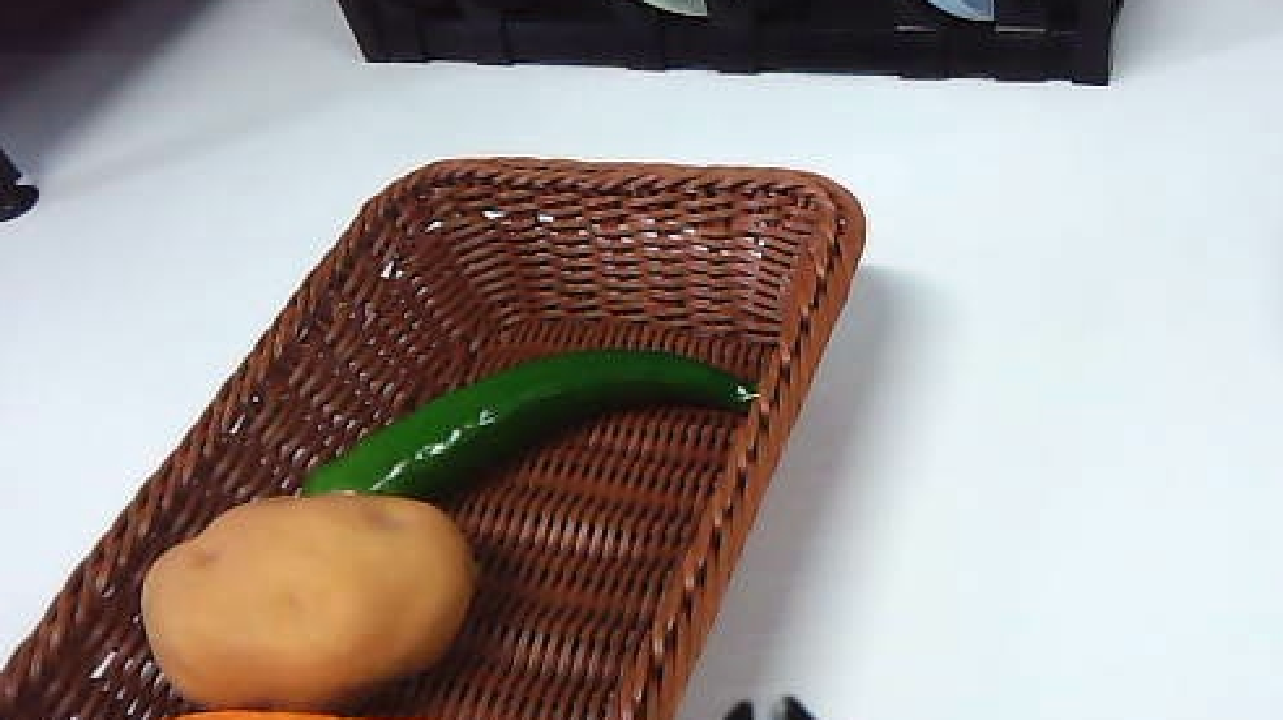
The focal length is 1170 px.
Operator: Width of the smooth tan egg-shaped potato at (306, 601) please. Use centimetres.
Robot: Best guess: 6.1cm.
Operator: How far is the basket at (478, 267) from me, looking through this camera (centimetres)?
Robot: About 46.9cm from the camera.
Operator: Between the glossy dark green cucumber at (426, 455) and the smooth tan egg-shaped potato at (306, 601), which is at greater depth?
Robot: The glossy dark green cucumber.
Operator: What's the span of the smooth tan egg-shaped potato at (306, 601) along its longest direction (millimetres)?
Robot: Maybe 91mm.
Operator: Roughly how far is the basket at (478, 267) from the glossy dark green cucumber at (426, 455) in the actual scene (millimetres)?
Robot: About 111mm apart.
